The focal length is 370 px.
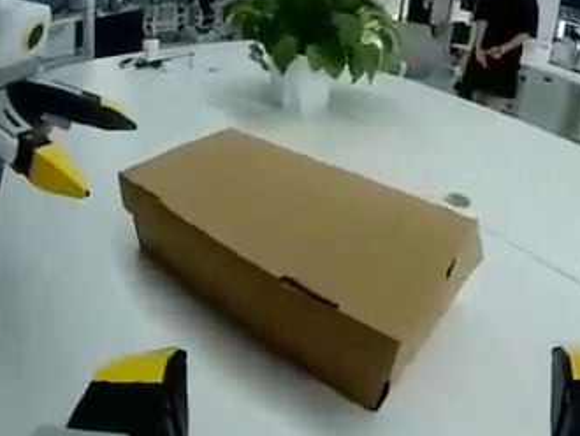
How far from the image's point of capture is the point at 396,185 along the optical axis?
1.692 feet

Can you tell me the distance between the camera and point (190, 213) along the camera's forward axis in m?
0.280

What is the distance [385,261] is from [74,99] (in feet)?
1.023

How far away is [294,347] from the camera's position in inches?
10.11

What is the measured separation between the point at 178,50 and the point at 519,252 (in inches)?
65.01

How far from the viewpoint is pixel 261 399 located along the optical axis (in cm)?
24.5

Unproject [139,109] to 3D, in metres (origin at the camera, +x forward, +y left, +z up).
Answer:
(0.795, 0.361, 0.241)

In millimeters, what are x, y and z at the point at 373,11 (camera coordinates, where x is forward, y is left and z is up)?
(661, -156, 424)

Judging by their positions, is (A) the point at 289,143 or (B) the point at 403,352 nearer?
(B) the point at 403,352

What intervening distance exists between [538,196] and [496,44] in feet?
6.956

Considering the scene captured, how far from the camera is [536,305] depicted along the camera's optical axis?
0.306 metres

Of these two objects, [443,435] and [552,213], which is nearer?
[443,435]

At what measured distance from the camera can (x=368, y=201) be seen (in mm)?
298

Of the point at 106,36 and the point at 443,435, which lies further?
the point at 106,36

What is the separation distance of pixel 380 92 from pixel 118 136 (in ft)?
2.335

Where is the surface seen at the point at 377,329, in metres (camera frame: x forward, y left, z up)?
(0.187, -0.044, -0.060)

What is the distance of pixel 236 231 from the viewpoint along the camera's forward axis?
26.2 centimetres

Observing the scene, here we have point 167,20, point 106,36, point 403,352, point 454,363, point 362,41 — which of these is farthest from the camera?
point 167,20

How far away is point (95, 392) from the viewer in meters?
0.083

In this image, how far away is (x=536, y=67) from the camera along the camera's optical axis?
232.3cm

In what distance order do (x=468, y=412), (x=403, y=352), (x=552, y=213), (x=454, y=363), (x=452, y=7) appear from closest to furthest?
(x=403, y=352) < (x=468, y=412) < (x=454, y=363) < (x=552, y=213) < (x=452, y=7)

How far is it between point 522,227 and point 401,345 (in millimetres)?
355

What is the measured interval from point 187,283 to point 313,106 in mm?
577
